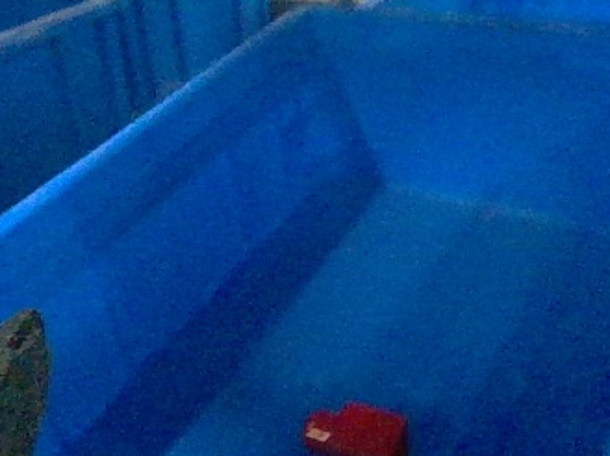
The red block sideways from the fingers: how far?
1: left 0.030 m 2: right 0.030 m
=> 2
Align with the blue box: left or right?
1: left 2: right
=> 1
How far does the hand have to reach forward to get level with the blue box?
1: 0.316 m 2: 0.147 m
=> 1
Looking at this wrist-camera photo, should the end effector go up or down to be pointed right at the red block?
1: up 2: down
=> 2
